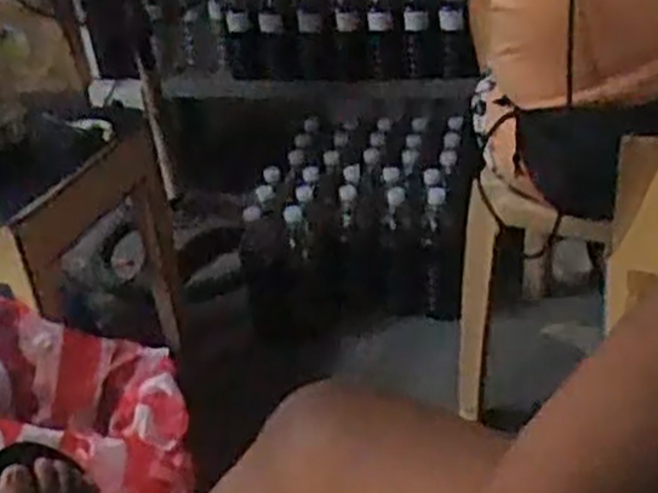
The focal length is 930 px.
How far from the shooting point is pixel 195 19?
166.8 centimetres

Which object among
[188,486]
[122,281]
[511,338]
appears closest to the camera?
[188,486]

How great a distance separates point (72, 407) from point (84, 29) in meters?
0.76

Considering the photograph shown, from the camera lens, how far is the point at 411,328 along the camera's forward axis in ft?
5.38

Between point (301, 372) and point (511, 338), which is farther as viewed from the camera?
point (301, 372)

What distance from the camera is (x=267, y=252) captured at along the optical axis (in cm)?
166.4

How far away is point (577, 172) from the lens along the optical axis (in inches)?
41.43

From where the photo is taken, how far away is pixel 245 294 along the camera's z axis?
1720 millimetres

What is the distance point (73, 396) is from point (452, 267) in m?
0.68

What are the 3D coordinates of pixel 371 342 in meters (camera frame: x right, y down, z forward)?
(0.076, 0.170, 1.640)

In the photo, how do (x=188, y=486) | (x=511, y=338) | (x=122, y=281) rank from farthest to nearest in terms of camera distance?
1. (x=122, y=281)
2. (x=511, y=338)
3. (x=188, y=486)

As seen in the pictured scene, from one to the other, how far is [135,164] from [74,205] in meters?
0.12

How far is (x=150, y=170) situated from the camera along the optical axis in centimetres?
141.0

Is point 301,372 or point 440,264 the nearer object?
point 440,264

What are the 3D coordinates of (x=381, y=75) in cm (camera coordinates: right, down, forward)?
(9.8, -31.8, 171.7)

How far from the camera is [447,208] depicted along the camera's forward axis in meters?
1.48

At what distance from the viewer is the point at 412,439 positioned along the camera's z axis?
2.197 feet

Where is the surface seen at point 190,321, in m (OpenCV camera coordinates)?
(-0.262, 0.143, 1.763)

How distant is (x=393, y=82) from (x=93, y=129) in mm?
613

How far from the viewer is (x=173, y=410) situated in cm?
122.3

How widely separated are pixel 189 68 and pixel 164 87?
0.08 metres

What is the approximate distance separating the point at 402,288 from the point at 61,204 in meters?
0.65
